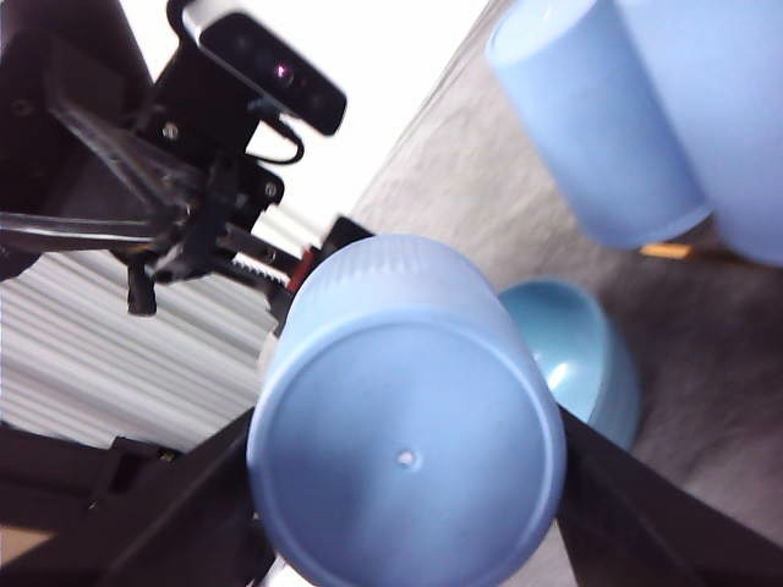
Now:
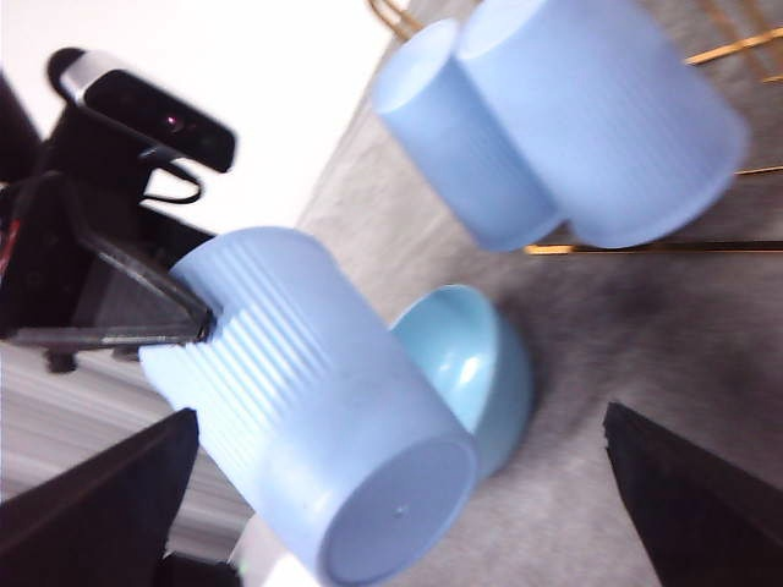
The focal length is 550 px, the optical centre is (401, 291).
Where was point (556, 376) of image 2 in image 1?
[665, 406]
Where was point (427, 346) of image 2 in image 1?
hidden
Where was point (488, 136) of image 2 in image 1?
[636, 101]
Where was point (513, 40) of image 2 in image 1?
out of view
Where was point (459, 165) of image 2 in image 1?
[589, 135]
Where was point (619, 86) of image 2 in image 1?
out of view
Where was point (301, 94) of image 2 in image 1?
[392, 45]
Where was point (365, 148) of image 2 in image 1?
[453, 110]
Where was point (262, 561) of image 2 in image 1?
hidden
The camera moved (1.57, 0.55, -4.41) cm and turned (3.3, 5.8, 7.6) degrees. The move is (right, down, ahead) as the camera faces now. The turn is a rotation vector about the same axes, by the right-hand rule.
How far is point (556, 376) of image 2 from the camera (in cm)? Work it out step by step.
Match in image 1: (665, 406)
Lens distortion: small
Without the rotation = (665, 406) rotated by (-3.3, -5.8, -7.6) degrees = (616, 402)
Shift in x = 616 - 556 = 60 px
Pixels from centre = 616 - 401 = 215 px
Depth = (focal length × move right - pixels from centre × move ahead) / shift = (550 × 1.57 - 215 × (-4.41)) / 60 = (863.5 - (-948.15)) / 60 = 1811.65 / 60 = 30.2 cm
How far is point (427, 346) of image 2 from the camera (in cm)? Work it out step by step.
Match in image 1: hidden, so can't triangulate
Depth ≈ 35.1 cm
